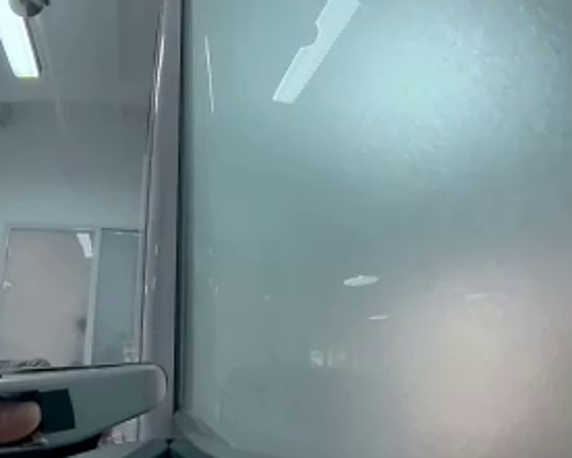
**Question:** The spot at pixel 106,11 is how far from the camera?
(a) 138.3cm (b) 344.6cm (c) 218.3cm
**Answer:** c

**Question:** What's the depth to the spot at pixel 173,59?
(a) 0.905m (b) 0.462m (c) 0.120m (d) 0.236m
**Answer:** b

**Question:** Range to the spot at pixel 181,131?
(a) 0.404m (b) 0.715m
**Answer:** a

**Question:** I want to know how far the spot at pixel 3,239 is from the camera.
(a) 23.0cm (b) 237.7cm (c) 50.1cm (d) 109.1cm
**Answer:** b

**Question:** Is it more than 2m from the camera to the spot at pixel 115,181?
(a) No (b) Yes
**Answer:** b

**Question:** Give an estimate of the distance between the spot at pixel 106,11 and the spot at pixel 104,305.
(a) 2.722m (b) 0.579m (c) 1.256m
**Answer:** a

